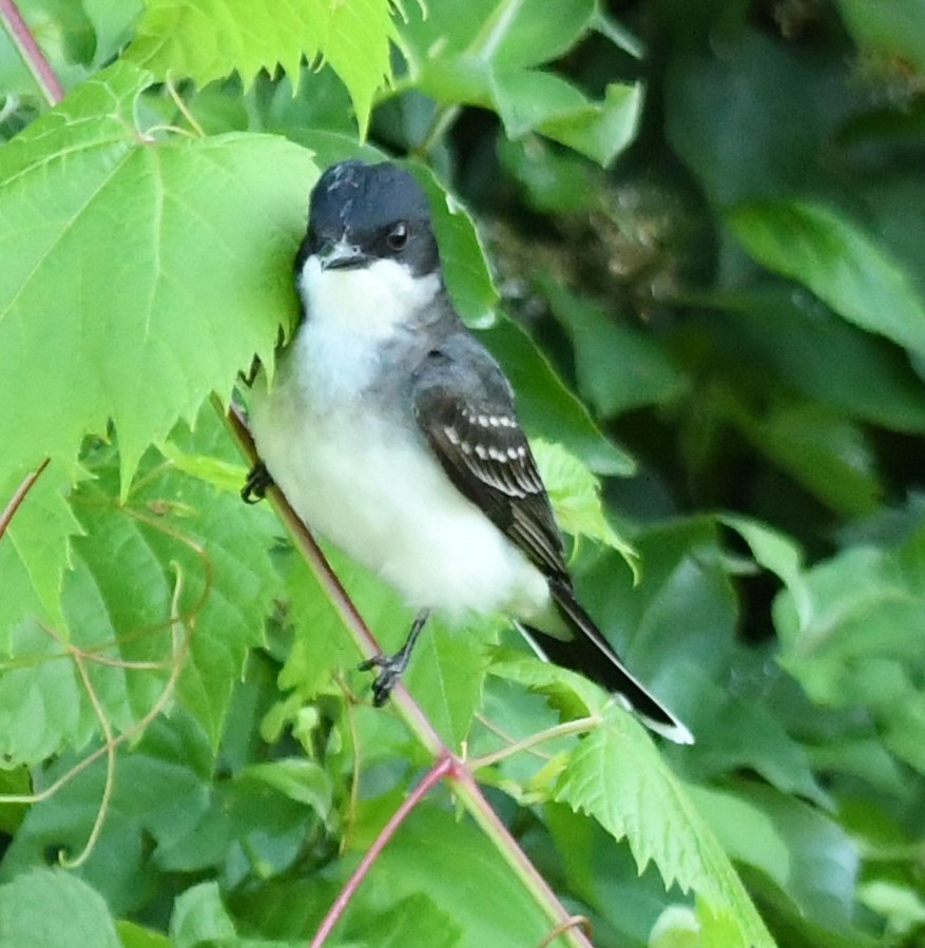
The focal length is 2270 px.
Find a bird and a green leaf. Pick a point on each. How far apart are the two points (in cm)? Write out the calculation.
Bird: pixel (415, 438), depth ≈ 61.7 cm
Green leaf: pixel (142, 606), depth ≈ 59.2 cm
Offset in the image plane ≈ 8.3 cm
Depth offset = 61.7 - 59.2 = 2.5 cm
Distance = √(offset in the image plane² + depth offset²) = √(8.3² + 2.5²) = 8.7 cm
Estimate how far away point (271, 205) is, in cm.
48.6
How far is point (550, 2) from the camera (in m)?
0.76
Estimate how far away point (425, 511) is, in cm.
62.9
